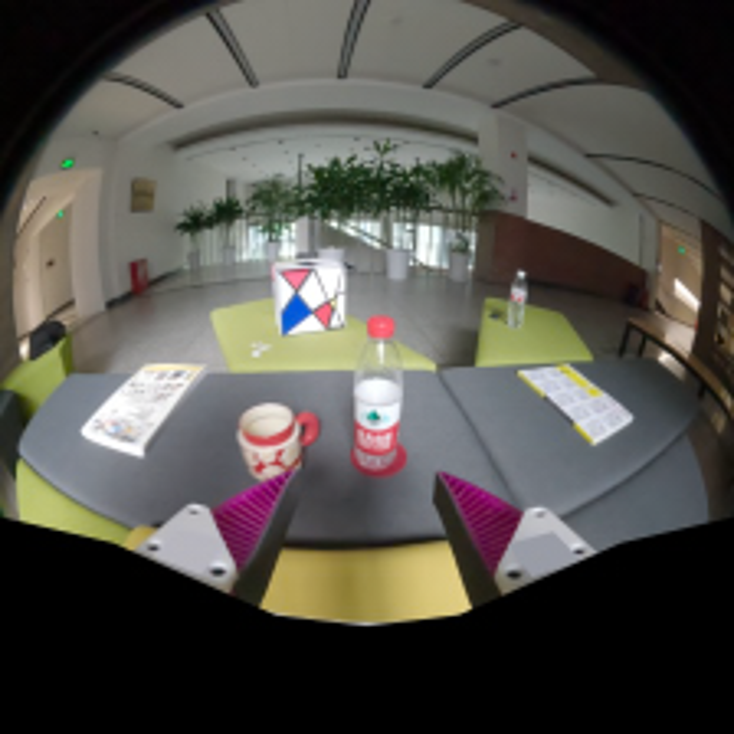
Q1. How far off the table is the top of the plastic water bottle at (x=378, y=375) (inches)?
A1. Its top is 8.8 inches up.

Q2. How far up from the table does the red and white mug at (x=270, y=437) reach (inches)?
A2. It's 3.5 inches tall.

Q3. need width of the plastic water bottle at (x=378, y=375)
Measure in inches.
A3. Approximately 2.3 inches.

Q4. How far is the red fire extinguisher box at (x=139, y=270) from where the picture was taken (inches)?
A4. About 136.6 inches.

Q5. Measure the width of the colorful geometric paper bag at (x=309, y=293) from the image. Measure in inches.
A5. The colorful geometric paper bag at (x=309, y=293): about 8.7 inches.

